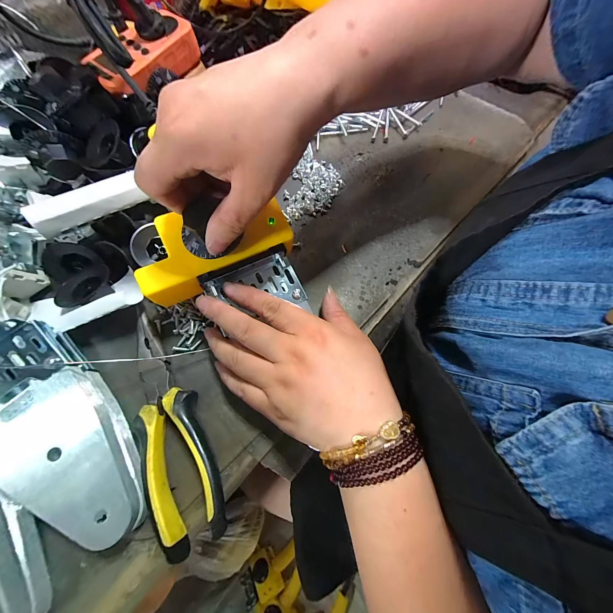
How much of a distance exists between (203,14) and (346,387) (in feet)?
1.975

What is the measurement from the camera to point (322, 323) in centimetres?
19.8

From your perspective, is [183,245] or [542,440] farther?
[183,245]

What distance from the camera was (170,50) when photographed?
0.302 meters

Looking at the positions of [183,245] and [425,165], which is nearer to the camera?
[183,245]

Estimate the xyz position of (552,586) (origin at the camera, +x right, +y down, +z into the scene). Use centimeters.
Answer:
(10.1, 11.5, 10.7)

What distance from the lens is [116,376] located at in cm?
22.8

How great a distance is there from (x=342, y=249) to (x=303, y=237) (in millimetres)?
44

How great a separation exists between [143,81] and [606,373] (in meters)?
0.460

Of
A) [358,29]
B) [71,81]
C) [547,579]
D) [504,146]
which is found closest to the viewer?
[547,579]

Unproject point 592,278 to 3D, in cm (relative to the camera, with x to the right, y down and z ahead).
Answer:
(14.5, -1.4, 13.3)

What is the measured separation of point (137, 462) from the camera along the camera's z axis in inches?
7.73

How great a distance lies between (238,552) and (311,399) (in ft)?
1.407

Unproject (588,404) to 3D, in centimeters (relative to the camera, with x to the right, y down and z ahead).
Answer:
(11.9, 4.1, 11.0)

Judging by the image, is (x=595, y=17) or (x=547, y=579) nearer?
(x=547, y=579)

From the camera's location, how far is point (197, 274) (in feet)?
0.669

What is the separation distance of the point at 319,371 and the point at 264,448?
0.085 m

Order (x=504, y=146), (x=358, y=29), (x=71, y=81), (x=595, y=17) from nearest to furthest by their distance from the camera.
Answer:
(x=358, y=29) < (x=595, y=17) < (x=71, y=81) < (x=504, y=146)

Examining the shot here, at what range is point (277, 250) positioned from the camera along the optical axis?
0.722 feet

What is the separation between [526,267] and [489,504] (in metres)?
0.130

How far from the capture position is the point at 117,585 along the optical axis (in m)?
0.180

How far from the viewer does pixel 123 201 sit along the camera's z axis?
0.243m

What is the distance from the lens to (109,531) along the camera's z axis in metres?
0.167
